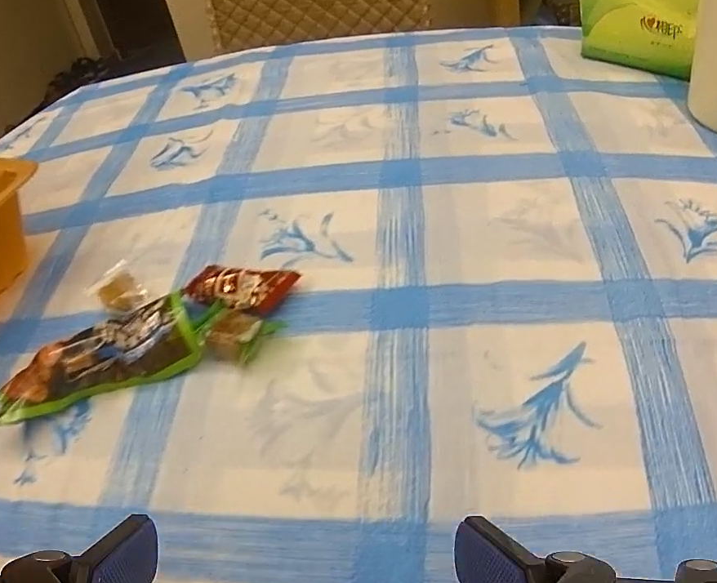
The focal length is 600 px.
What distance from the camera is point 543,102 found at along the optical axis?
1.350 feet

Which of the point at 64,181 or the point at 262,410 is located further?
the point at 64,181

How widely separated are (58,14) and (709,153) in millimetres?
3106

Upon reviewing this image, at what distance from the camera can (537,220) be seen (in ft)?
1.031

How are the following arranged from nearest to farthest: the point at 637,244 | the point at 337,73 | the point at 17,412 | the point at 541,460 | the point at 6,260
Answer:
the point at 541,460 < the point at 17,412 < the point at 637,244 < the point at 6,260 < the point at 337,73

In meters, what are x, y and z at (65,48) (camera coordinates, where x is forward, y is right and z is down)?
(2.681, -1.437, -1.289)

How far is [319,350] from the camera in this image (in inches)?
10.62

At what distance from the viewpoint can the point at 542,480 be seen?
20.8 cm

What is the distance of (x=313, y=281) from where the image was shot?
11.97 inches

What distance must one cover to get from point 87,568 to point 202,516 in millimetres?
136

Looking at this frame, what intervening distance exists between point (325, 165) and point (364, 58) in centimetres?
17.8

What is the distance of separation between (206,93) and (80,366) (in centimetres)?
32.4

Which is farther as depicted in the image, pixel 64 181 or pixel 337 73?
pixel 337 73

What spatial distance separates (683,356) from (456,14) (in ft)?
3.913

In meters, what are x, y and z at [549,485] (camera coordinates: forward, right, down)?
(0.206, 0.071, 0.068)

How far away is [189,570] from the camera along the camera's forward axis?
0.200 metres

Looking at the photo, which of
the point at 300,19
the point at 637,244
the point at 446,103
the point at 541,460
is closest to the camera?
the point at 541,460

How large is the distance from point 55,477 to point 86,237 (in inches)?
7.28

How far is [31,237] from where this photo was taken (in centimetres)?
38.9

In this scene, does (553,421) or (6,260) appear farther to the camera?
(6,260)

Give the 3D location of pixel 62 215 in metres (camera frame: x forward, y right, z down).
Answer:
(0.400, -0.210, -0.060)

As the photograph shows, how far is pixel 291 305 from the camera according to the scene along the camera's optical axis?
293 mm

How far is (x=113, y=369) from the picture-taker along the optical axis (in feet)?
0.868
